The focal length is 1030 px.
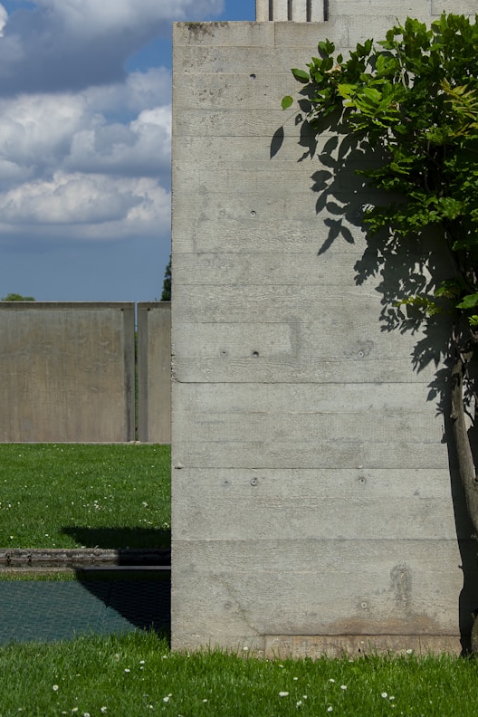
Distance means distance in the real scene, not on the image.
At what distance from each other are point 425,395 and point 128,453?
34.2ft

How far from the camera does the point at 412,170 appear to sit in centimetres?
569

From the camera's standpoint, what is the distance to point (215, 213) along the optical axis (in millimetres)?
5731

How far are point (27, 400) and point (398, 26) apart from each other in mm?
12518

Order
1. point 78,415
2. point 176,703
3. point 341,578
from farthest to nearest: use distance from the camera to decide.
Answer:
1. point 78,415
2. point 341,578
3. point 176,703

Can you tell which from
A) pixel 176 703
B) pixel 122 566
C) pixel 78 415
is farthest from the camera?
pixel 78 415

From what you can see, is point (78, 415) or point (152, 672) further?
point (78, 415)

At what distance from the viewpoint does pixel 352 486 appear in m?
5.74

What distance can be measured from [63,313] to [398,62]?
12086mm

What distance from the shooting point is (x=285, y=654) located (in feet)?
18.8

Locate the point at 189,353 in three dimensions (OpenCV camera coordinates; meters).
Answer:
(-0.28, -0.03, 5.73)

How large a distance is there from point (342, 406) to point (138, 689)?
72.6 inches

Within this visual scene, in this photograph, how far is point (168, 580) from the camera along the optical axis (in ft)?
25.8

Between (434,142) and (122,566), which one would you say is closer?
(434,142)

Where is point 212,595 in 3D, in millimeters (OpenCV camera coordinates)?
(-148, 1299, 5725)

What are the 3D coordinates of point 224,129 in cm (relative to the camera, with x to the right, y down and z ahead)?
(-8, -129, 574)

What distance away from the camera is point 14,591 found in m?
7.46

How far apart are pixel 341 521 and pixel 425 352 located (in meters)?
1.05

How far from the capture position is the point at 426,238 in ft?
19.0

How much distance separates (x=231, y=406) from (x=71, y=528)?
167 inches

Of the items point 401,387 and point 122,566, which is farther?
point 122,566

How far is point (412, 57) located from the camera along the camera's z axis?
553 cm

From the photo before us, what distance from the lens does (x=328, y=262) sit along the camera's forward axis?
575 cm
